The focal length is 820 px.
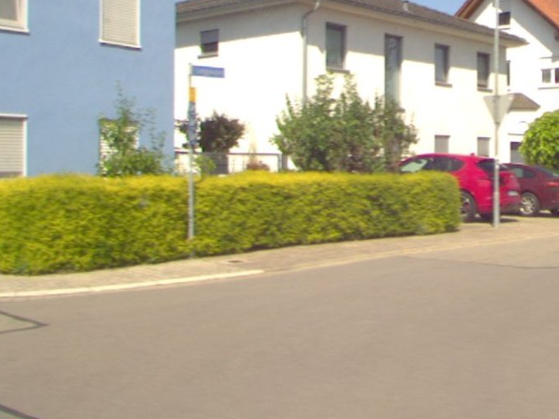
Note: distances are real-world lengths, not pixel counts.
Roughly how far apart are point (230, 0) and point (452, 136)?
8460 mm

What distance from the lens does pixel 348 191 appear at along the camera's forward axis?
14.2 meters

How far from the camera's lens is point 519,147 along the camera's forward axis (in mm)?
29556

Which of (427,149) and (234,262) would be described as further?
(427,149)

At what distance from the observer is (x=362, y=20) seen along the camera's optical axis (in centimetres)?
2326

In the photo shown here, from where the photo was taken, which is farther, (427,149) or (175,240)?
(427,149)

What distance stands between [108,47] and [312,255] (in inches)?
271

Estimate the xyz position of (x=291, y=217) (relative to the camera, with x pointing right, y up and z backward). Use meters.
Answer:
(0.23, -0.11, -13.34)

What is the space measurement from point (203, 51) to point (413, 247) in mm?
12402

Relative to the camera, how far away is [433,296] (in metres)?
9.08

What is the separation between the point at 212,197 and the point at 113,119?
19.0ft

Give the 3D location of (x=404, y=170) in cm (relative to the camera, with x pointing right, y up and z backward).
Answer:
(263, 78, -1682)

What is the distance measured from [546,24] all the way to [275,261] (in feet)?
89.8

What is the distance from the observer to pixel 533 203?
70.6 feet

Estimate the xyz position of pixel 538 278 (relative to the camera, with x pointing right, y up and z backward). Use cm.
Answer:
(340, -88, -1044)

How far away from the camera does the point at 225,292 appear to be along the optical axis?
32.1 feet

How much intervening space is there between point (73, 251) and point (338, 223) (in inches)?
187

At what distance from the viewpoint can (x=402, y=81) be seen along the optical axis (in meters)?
24.9

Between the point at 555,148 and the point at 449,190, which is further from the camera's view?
the point at 555,148

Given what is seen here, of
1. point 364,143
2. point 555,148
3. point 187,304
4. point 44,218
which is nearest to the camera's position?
point 187,304

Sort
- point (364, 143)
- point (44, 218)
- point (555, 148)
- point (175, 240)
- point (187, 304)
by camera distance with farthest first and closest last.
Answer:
point (555, 148) > point (364, 143) > point (175, 240) > point (44, 218) > point (187, 304)

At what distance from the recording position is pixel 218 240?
12358 millimetres

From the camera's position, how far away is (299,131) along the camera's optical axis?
17.4 metres
